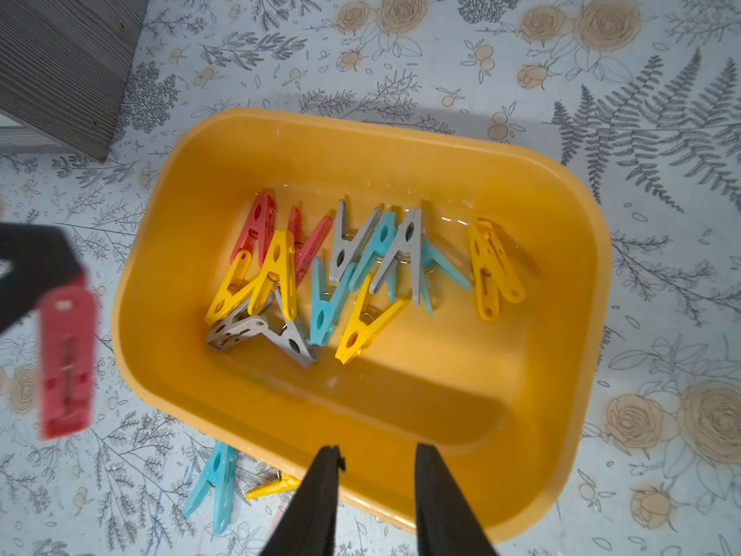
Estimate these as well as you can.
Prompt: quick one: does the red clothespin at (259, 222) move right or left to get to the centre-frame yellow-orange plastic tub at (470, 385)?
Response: right

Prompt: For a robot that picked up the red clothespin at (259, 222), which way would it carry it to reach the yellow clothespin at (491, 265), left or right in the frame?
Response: right

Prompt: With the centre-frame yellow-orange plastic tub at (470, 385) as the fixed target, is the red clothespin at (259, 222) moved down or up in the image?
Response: down

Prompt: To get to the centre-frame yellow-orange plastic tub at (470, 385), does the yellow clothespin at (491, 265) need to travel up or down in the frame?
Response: down

